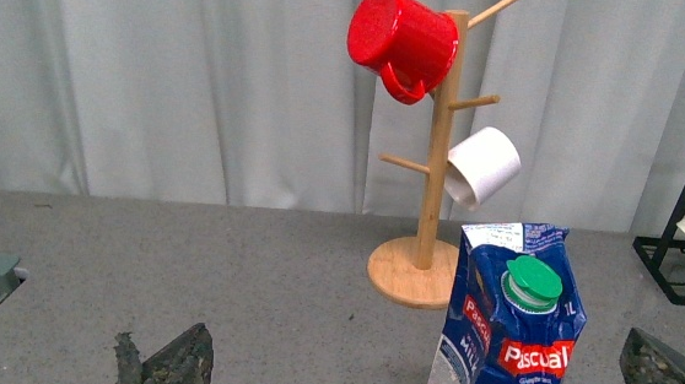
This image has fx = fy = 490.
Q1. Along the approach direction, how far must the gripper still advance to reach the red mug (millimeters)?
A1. about 342 millimetres

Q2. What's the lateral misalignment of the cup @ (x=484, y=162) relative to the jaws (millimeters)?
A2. 112 millimetres right

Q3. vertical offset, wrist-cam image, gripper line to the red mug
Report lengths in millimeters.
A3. 17 millimetres up

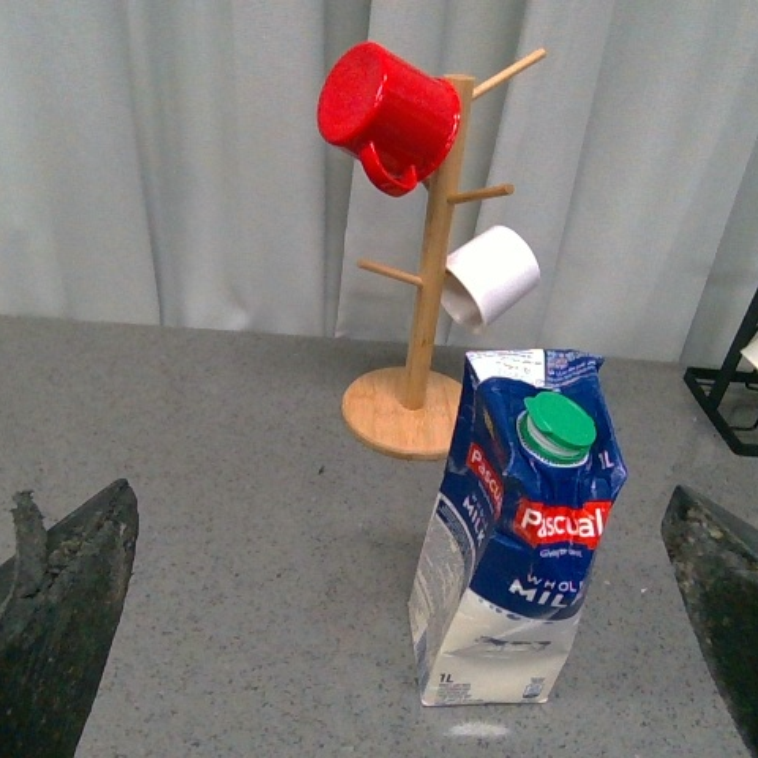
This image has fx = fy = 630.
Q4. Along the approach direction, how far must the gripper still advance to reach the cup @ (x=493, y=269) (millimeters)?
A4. about 408 millimetres

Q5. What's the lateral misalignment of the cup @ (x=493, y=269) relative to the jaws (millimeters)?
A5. 117 millimetres right

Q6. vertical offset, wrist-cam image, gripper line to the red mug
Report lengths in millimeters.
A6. 21 millimetres up

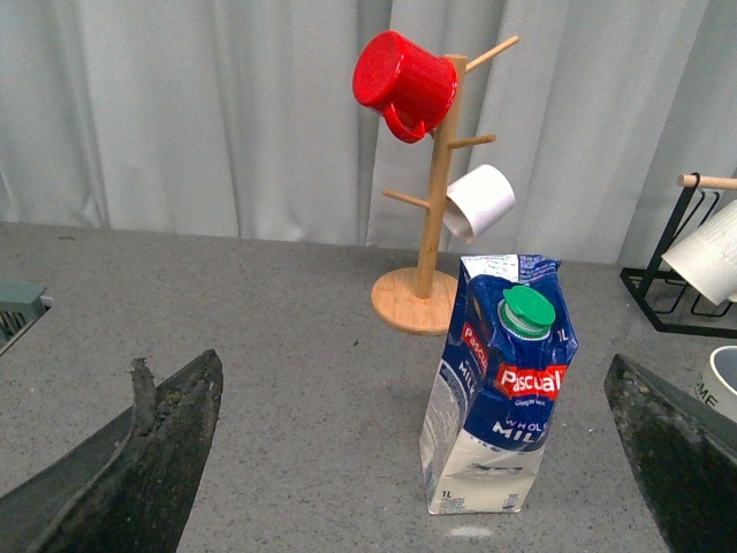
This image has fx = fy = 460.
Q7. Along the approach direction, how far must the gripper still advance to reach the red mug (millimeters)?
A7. about 342 millimetres

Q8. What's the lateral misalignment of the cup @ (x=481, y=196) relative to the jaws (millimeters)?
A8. 117 millimetres right

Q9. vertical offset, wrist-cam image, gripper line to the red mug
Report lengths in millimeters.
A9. 19 millimetres up

